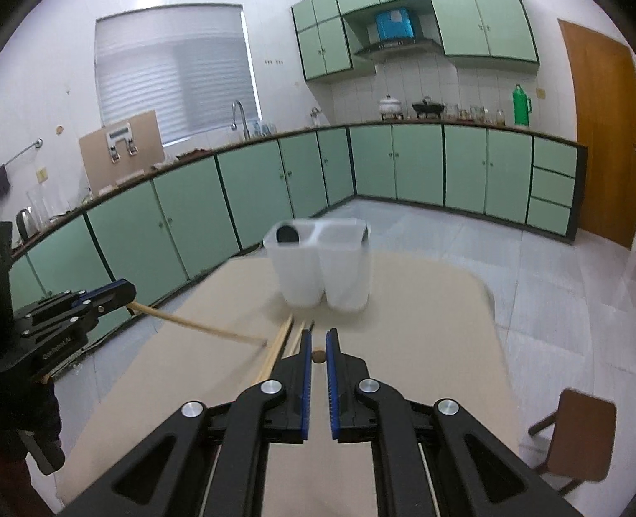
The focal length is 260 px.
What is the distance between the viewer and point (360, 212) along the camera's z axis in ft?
7.354

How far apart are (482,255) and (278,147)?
5.112 feet

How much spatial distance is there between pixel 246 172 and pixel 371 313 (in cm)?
151.9

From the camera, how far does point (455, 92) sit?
1805 mm

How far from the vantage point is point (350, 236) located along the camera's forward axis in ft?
1.227

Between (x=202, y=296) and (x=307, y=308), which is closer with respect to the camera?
(x=307, y=308)

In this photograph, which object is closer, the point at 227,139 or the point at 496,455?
the point at 496,455

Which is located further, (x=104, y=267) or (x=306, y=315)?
(x=104, y=267)

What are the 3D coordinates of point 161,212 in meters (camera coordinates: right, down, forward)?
(-0.905, -0.277, 1.277)

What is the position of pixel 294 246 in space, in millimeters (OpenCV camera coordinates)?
(-32, -17, 344)

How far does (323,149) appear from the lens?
209.7 centimetres

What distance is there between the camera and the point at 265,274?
1.734 feet

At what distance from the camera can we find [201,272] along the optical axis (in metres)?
1.561

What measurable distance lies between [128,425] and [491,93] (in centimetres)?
286.8

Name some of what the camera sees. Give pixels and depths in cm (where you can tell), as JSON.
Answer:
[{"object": "beige table", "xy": [422, 319], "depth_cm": 34.6}, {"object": "brown chair", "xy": [576, 433]}, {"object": "holder", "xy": [319, 269], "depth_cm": 37.0}]

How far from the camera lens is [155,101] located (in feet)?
4.668

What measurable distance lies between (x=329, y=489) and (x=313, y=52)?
3108mm

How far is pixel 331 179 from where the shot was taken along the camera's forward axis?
7.457 ft
